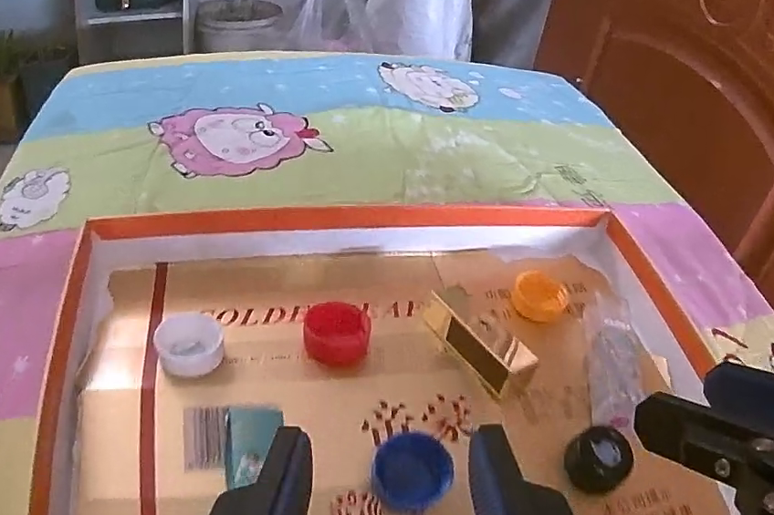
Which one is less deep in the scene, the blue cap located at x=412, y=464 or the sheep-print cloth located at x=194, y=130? blue cap
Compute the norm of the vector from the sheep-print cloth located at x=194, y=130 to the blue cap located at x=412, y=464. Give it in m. 0.304
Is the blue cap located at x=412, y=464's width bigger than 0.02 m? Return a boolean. true
